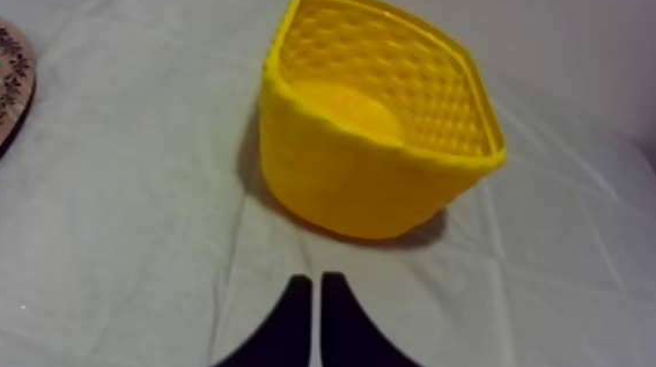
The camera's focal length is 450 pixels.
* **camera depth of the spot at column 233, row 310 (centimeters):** 27.4
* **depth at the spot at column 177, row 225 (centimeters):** 30.2
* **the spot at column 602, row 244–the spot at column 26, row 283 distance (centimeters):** 56.3
